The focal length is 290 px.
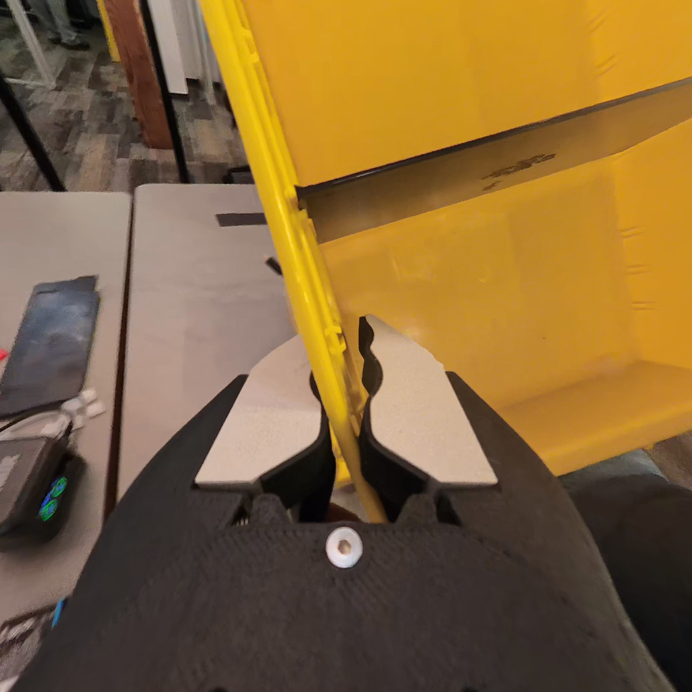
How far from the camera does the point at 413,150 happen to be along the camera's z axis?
16.5 centimetres

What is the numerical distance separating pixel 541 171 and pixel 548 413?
0.465 feet

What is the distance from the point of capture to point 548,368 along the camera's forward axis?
0.638ft

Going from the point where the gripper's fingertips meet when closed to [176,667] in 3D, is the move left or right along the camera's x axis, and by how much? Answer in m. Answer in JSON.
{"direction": "left", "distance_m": 0.022}

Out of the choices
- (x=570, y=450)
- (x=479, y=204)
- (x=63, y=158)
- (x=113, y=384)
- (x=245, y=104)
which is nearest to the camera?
(x=245, y=104)

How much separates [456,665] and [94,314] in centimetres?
52.1

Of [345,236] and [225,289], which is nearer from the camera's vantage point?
[345,236]

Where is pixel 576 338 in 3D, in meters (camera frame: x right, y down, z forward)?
(0.155, -0.005, 0.195)

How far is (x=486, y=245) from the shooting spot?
0.589 ft

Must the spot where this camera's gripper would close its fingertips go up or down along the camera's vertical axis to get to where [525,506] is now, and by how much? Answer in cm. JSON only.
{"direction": "down", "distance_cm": 4.3}

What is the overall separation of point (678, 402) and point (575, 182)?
13.9 cm

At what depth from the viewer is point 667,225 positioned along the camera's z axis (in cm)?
16.5

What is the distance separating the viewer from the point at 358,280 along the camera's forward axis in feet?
0.563

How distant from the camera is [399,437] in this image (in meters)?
0.073

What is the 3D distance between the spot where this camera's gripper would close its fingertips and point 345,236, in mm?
57

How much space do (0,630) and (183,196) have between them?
2.199ft

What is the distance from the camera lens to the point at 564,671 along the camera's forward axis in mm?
37

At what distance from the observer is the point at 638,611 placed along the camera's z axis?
0.233 m

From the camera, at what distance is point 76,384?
0.335 m

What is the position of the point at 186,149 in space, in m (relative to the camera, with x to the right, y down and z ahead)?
(-1.284, -1.590, 2.343)

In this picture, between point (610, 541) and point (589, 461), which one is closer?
point (589, 461)

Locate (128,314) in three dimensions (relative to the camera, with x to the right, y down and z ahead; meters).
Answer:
(-0.312, -0.045, 0.417)

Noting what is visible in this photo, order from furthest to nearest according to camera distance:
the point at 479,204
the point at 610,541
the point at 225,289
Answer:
the point at 225,289
the point at 610,541
the point at 479,204

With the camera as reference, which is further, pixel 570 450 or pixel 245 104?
pixel 570 450

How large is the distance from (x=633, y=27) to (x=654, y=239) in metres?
0.107

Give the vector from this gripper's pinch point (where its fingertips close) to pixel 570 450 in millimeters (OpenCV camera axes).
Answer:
(116, 64, 7)
